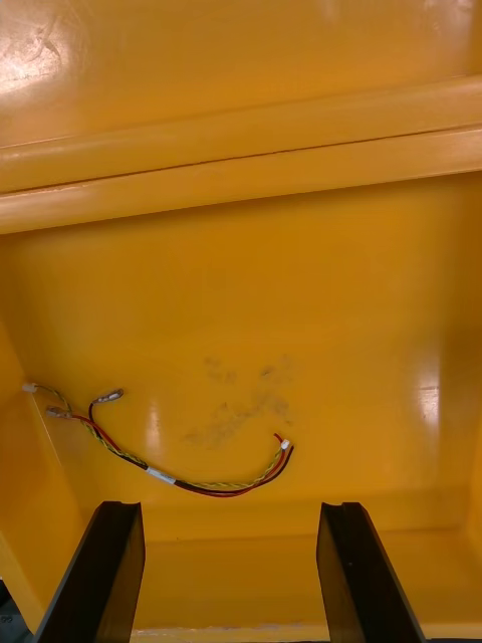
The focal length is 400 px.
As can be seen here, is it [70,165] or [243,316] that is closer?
[70,165]

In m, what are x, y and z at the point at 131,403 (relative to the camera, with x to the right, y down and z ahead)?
(-0.068, 0.055, 0.267)

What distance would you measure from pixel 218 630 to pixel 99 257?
0.257 m

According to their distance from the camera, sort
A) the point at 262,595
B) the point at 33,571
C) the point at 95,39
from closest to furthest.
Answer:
the point at 95,39 → the point at 33,571 → the point at 262,595

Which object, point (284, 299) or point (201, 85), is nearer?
point (201, 85)

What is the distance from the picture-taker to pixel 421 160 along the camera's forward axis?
14.1cm

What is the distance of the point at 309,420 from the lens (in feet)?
0.876

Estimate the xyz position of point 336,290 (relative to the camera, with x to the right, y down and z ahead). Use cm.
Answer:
(6.0, -1.8, 23.0)

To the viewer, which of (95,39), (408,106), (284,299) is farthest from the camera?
(284,299)

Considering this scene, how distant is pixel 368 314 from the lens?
235 mm

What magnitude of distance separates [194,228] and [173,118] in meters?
0.056

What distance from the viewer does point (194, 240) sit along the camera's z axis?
0.725ft

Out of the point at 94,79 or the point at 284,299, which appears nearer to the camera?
the point at 94,79

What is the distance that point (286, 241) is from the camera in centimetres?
21.9

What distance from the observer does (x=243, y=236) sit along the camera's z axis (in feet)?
0.719

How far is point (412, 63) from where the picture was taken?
183 mm

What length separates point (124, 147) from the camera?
14.4 centimetres

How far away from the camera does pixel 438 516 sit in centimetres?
30.1

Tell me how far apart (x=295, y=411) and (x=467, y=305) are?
12.3 centimetres

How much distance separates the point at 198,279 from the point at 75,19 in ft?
0.446

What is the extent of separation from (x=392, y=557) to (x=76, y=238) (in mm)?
313

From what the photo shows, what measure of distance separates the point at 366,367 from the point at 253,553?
17.7cm

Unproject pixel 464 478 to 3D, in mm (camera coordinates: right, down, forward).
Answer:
(168, 114, 284)
